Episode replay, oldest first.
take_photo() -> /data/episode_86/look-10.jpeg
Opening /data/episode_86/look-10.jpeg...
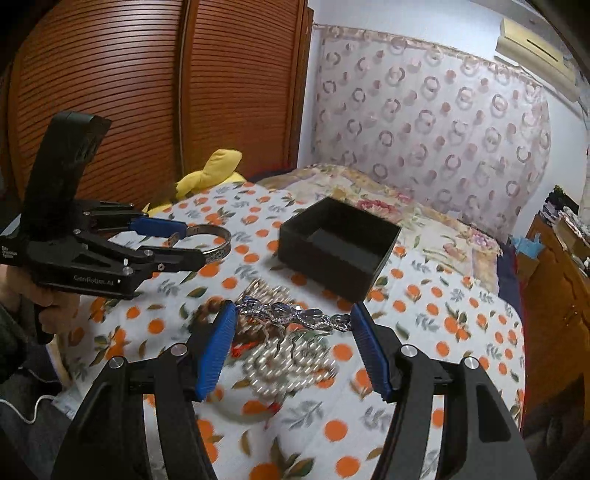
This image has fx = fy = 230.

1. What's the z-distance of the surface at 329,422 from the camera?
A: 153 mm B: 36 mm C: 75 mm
A
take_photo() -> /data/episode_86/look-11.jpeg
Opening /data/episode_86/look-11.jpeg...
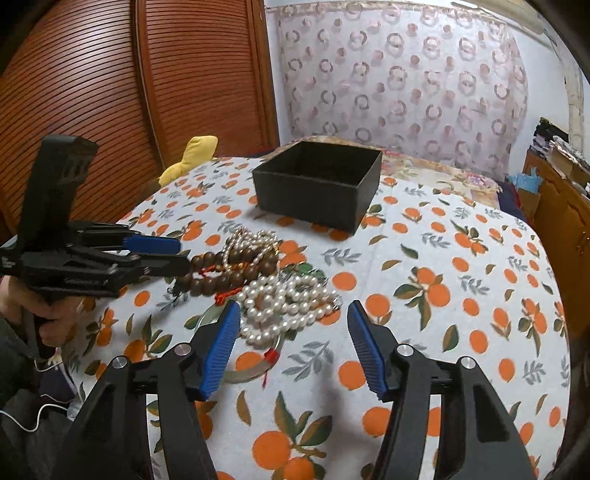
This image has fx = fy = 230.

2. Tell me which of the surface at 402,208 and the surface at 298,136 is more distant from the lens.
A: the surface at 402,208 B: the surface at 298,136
B
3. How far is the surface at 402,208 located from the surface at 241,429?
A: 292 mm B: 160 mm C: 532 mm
A
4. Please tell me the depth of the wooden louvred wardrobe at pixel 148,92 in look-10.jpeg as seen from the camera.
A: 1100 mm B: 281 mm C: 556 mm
C
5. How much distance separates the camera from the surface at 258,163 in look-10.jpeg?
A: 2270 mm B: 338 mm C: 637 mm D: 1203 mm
D
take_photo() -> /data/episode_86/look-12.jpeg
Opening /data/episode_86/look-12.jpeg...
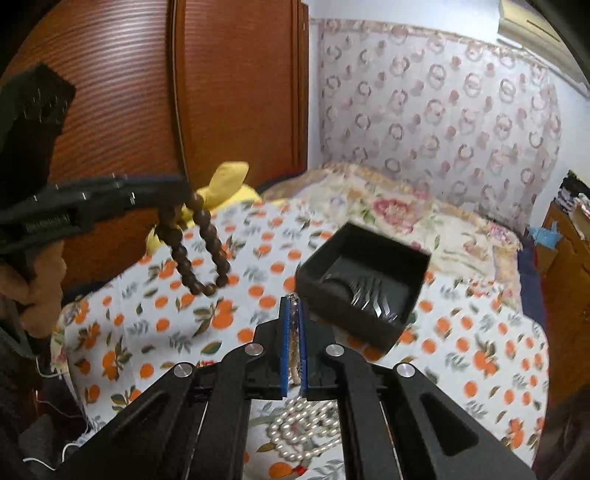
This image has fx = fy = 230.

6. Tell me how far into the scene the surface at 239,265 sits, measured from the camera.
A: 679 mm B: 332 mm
B
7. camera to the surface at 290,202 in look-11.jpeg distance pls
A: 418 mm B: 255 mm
B
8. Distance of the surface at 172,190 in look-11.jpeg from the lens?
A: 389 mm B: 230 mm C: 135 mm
A
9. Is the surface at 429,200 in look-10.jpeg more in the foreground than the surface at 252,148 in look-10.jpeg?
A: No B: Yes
A
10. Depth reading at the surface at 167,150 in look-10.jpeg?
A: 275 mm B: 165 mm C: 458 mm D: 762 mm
D
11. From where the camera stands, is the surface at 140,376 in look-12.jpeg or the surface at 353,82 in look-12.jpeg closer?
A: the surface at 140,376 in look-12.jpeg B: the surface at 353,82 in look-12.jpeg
A
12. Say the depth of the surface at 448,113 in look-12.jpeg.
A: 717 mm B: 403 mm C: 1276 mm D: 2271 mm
C
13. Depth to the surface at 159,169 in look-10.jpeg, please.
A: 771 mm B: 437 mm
A
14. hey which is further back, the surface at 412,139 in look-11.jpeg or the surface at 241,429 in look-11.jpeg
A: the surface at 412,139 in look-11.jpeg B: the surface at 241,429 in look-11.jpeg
A
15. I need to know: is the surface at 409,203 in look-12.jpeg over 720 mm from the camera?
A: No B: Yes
B
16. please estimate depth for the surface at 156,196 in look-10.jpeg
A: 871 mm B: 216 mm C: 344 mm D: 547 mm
D
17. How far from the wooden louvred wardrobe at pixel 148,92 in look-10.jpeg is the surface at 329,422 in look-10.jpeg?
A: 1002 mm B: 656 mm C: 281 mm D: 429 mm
A
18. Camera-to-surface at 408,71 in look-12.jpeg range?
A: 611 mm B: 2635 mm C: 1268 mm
C
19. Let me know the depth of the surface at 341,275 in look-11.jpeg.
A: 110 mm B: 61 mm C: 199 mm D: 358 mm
C
